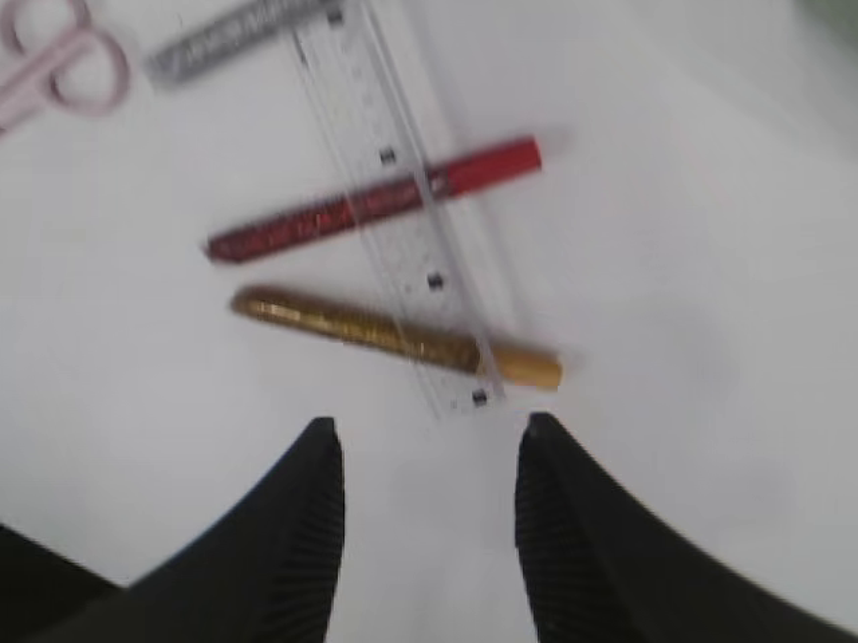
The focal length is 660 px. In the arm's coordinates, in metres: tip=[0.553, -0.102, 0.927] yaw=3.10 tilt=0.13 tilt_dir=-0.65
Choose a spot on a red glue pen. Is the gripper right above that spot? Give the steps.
Red glue pen: at (377, 201)
Spot straight below the gripper: (457, 237)
Gap right in the picture ≈ -0.030 m
Gap up in the picture ≈ 0.016 m
Picture right, in the arm's axes = (cos(yaw), sin(yaw)) = (cos(3.10), sin(3.10)) = (-0.999, 0.042)
Picture up, in the arm's axes = (-sin(yaw), cos(yaw)) = (-0.042, -0.999)
Move = gap right * picture right + gap up * picture up = -0.030 * (-0.999, 0.042) + 0.016 * (-0.042, -0.999) = (0.029, -0.017) m
Target = tip + move = (0.553, -0.102) + (0.029, -0.017) = (0.582, -0.119) m
Distance to move = sqrt(0.029^2 + (-0.017)^2) = 0.034 m
Lined up (within 0.02 m)? 0.034 >= 0.02, so no
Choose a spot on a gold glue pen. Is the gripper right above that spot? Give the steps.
Gold glue pen: at (390, 334)
Spot straight below the gripper: (457, 237)
Gap right in the picture ≈ -0.025 m
Gap up in the picture ≈ -0.034 m
Picture right, in the arm's axes = (cos(yaw), sin(yaw)) = (cos(3.10), sin(3.10)) = (-0.999, 0.042)
Picture up, in the arm's axes = (-sin(yaw), cos(yaw)) = (-0.042, -0.999)
Move = gap right * picture right + gap up * picture up = -0.025 * (-0.999, 0.042) + (-0.034) * (-0.042, -0.999) = (0.026, 0.033) m
Target = tip + move = (0.553, -0.102) + (0.026, 0.033) = (0.579, -0.069) m
Distance to move = sqrt(0.026^2 + 0.033^2) = 0.042 m
Lined up (within 0.02 m)? 0.042 >= 0.02, so no
